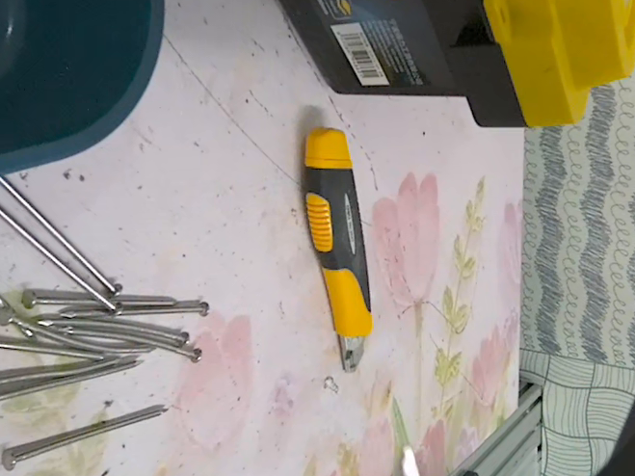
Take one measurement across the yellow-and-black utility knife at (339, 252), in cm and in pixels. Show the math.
Real span ≈ 15.6 cm
Edges: (320, 128), (357, 365)
Apparent span = sqrt((357 - 320)^2 + (365 - 128)^2) = 240 px
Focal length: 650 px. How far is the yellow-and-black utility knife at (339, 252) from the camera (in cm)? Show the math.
Distance = focal length * real span / apparent span = 650 * 15.6 / 240 = 42.2 cm
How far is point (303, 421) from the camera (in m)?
0.404
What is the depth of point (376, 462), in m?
0.480
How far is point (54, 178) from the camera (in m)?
0.257
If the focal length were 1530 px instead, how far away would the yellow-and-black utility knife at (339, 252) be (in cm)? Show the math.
Distance = focal length * real span / apparent span = 1530 * 15.6 / 240 = 99.5 cm
